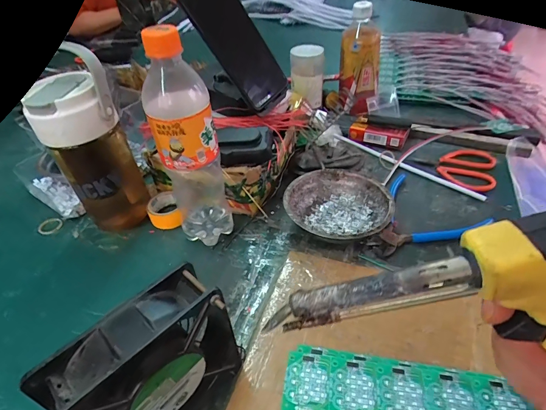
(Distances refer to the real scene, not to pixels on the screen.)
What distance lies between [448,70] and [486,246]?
0.747m

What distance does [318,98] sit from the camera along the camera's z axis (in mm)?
635

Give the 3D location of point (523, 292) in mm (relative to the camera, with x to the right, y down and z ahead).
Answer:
(111, 39, 152)

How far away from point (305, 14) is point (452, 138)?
97.2 centimetres

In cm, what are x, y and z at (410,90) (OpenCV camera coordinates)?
(28.3, -23.4, 70.5)

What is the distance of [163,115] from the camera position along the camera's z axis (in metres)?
0.315

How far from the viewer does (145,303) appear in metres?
0.229

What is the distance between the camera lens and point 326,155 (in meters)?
0.539

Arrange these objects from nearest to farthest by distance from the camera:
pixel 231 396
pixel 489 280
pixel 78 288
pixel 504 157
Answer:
pixel 489 280
pixel 231 396
pixel 78 288
pixel 504 157

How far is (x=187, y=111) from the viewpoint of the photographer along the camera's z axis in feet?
1.046

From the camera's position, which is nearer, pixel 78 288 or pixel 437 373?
pixel 437 373

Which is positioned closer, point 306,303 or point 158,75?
point 306,303

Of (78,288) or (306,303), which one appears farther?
(78,288)

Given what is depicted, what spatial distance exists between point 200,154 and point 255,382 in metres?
0.215

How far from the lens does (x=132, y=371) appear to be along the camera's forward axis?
0.220 m

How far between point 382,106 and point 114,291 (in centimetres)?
52.7

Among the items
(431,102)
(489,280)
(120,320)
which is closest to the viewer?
(489,280)

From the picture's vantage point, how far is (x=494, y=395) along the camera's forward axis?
274 millimetres

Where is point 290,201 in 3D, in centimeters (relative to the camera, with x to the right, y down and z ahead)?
(2.2, -0.4, 43.0)

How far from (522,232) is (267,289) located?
261 millimetres

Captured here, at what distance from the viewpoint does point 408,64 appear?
79.9cm

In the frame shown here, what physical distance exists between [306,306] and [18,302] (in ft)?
1.238

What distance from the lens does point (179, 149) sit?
32.8cm
